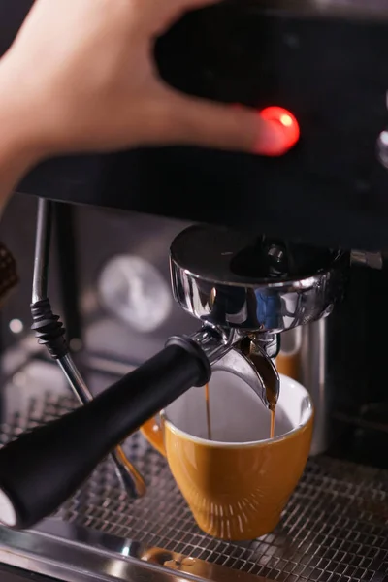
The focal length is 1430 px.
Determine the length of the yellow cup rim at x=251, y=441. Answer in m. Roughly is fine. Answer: Somewhere around 0.06 m.
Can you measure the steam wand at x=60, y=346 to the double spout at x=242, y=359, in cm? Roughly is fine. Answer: Looks like 8 cm.
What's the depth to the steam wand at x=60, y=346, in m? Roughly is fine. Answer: Somewhere near 0.62 m.
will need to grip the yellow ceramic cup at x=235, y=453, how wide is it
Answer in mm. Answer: Maybe 70 mm.
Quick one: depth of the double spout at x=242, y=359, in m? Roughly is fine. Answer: Close to 0.59 m.
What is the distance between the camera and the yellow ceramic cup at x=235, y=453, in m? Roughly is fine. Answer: Approximately 0.61 m.
